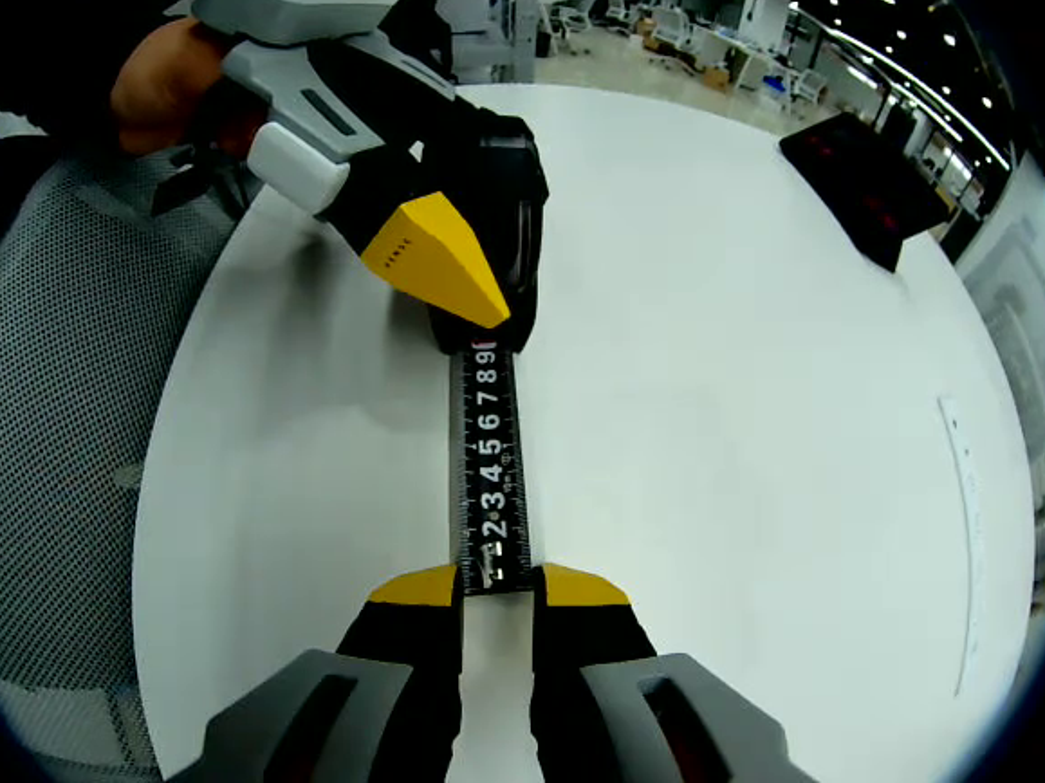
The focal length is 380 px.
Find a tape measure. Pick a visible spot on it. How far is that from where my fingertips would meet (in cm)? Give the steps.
Where the fingertips would meet: at (509, 550), depth ≈ 12.5 cm
Tape measure: at (491, 534), depth ≈ 11.9 cm
Forward = object depth - fingertip depth = 11.9 - 12.5 = -0.6 cm
Right of the fingertips ≈ -0.6 cm
Down from the fingertips ≈ -0.9 cm
Straight-line distance = √(forward² + right² + down²) = √((-0.6)² + (-0.6)² + (-0.9)²) = 1.2 cm
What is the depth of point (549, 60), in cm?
236.3
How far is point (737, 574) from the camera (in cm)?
12.0
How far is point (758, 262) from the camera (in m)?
0.209
